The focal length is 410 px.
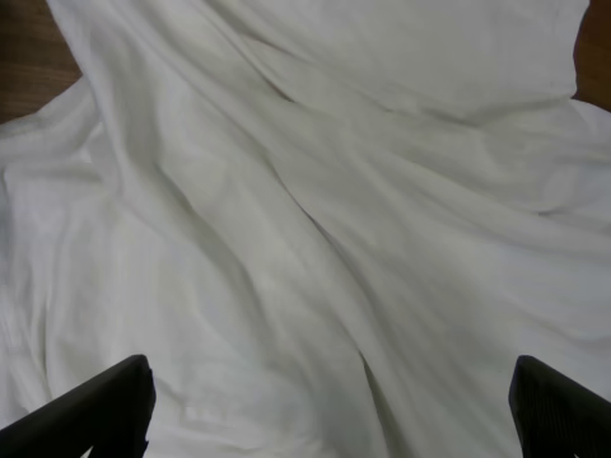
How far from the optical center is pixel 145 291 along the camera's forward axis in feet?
0.738

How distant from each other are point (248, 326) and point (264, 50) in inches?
6.28

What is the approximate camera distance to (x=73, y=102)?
0.218m

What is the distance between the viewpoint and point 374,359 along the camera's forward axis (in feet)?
0.840

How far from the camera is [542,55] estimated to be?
0.292 meters

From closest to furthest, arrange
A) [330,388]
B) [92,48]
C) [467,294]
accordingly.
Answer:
[92,48] < [330,388] < [467,294]

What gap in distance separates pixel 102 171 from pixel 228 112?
73 millimetres

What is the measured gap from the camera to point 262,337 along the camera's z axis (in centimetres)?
23.9

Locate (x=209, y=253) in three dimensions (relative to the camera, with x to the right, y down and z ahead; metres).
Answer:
(-0.053, 0.014, 0.233)

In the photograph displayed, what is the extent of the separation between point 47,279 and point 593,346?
1.205 feet

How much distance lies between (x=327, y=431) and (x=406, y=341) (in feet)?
0.240

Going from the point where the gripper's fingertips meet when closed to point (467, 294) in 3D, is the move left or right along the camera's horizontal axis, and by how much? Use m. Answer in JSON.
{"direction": "right", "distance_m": 0.104}

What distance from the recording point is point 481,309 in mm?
276

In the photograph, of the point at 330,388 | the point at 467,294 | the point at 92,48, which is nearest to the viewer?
the point at 92,48

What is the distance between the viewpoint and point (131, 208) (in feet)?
0.735

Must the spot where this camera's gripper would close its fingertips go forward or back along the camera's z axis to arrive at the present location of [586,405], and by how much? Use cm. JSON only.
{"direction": "back", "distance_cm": 2.9}

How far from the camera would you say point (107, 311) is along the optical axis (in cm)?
22.0

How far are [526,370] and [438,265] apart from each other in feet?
0.616

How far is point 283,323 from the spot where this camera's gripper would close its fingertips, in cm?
15.0

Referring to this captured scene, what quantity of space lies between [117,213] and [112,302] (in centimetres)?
4.6

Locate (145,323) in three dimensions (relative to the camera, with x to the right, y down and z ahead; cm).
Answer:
(-8.4, 5.0, 22.5)

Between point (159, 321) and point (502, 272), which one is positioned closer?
point (159, 321)

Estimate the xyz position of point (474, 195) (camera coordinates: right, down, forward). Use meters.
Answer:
(0.116, -0.023, 0.276)

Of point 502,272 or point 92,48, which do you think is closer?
point 92,48

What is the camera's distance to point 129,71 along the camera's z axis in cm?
22.5

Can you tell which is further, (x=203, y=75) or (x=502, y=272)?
(x=502, y=272)

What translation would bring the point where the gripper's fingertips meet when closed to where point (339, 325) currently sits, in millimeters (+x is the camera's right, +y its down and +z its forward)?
(15, 24, 156)
